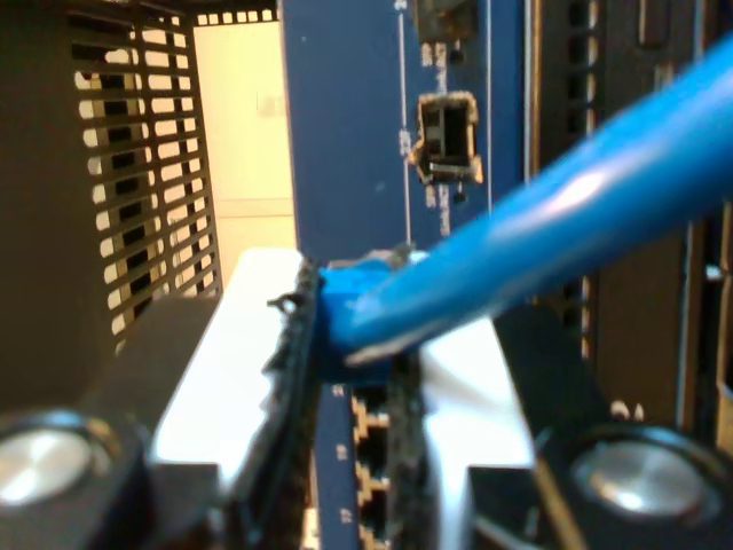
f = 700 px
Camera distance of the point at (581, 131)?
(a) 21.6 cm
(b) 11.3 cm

b

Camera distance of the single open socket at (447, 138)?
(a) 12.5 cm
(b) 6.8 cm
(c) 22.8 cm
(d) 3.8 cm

a

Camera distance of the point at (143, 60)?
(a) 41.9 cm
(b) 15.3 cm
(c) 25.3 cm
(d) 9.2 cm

a

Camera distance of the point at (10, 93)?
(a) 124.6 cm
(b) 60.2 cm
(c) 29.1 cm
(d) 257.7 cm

c

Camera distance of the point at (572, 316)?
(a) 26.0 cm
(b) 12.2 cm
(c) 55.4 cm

b

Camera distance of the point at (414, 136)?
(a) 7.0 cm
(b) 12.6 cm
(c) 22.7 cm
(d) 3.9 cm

b

